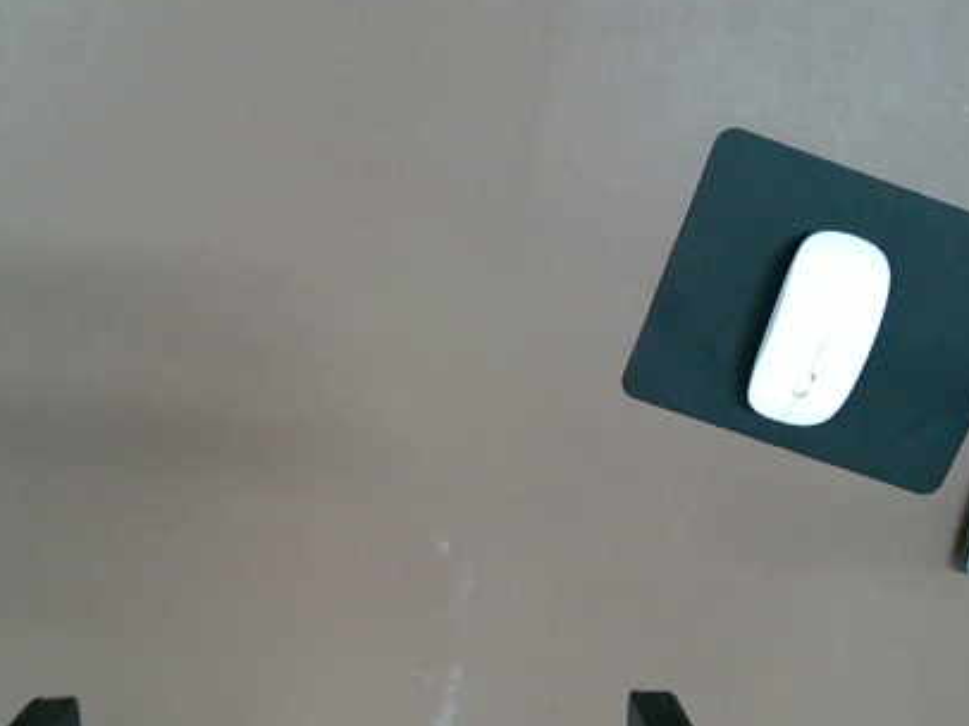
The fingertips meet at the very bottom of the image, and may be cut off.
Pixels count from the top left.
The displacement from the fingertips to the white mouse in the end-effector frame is 23.7 centimetres right, 5.6 centimetres up and 35.4 centimetres forward.
